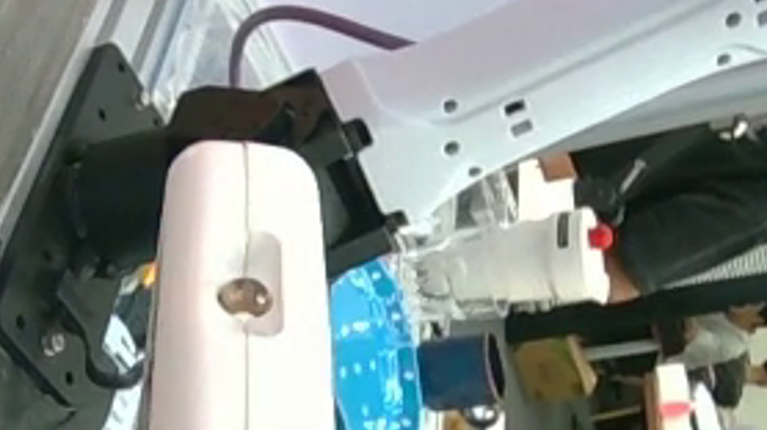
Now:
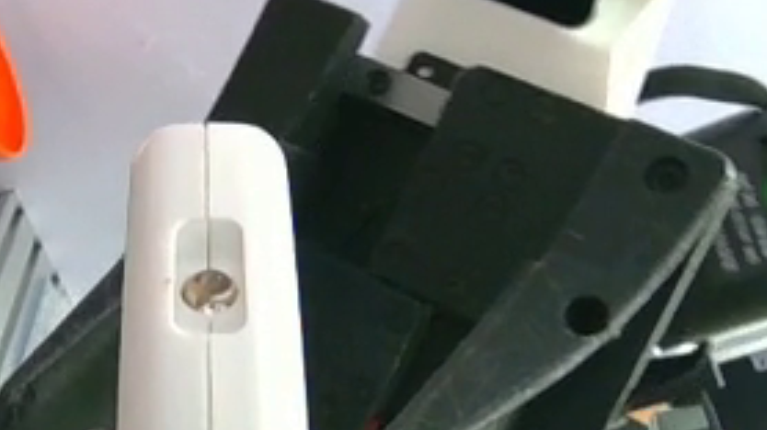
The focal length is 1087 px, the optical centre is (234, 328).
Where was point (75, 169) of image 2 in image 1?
out of view
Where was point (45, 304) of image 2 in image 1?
out of view
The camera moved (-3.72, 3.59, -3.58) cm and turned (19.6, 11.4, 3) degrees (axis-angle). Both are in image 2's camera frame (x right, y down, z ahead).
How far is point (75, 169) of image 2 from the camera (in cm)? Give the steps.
Same point in image 1: out of view, so can't triangulate
Depth by eye: about 77.6 cm
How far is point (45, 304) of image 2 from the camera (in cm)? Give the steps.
Same point in image 1: out of view, so can't triangulate
Depth by eye: about 77.6 cm
